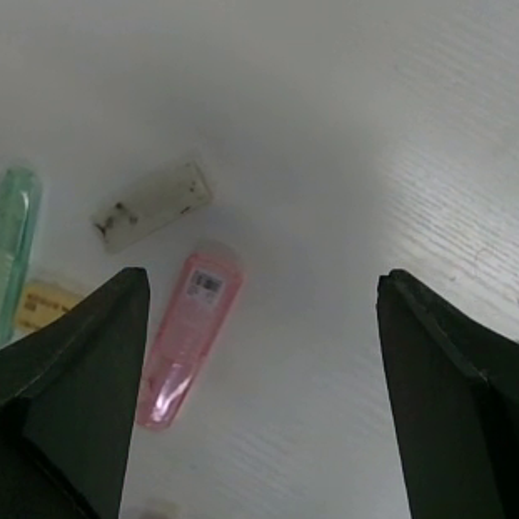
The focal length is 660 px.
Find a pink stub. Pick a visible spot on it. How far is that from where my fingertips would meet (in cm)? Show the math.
Where the fingertips would meet: at (261, 284), depth ≈ 14.9 cm
Pink stub: at (207, 284), depth ≈ 29.3 cm
Forward = object depth - fingertip depth = 29.3 - 14.9 = 14.4 cm
Right of the fingertips ≈ -2.7 cm
Down from the fingertips ≈ 2.1 cm
Distance = √(forward² + right² + down²) = √(14.4² + (-2.7)² + 2.1²) = 14.8 cm
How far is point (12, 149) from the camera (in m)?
0.31
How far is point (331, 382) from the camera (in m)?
0.30
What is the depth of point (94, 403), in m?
0.10
